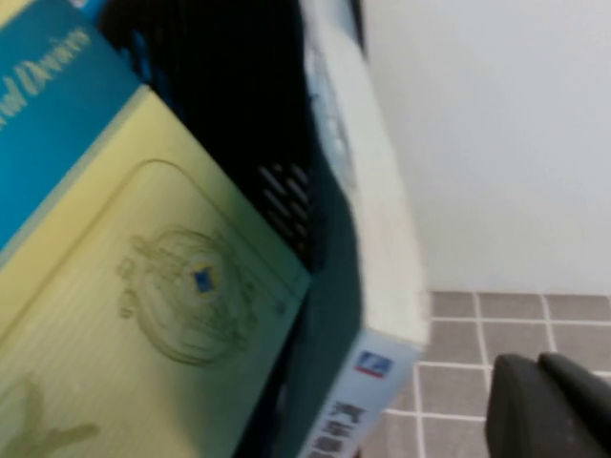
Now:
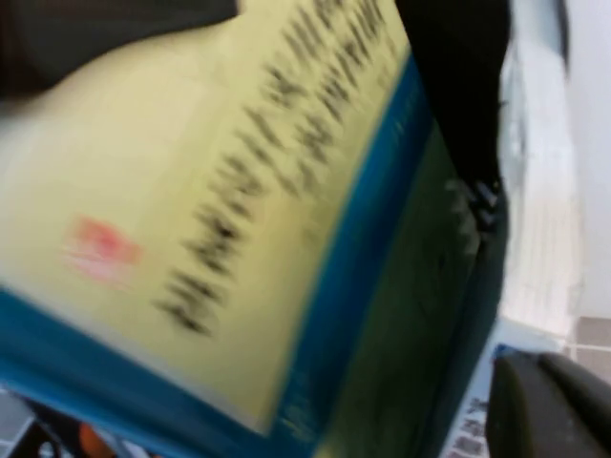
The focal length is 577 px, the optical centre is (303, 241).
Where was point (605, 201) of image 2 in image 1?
[426, 184]
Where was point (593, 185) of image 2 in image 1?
[414, 170]
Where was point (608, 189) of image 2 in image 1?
[427, 173]
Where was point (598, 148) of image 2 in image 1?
[414, 135]
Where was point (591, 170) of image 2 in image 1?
[411, 156]
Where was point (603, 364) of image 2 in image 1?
[436, 334]
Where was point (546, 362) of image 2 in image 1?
on the gripper
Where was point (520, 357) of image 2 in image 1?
on the gripper
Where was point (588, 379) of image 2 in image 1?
on the gripper
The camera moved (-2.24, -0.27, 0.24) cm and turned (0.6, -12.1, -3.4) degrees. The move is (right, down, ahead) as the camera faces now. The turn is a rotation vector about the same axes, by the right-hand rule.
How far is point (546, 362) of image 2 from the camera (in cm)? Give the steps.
In image 1: it moves with the camera, so can't triangulate
Depth by eye ≈ 11.0 cm
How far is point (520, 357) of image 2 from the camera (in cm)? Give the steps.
In image 1: it moves with the camera, so can't triangulate
Depth by eye ≈ 11.3 cm
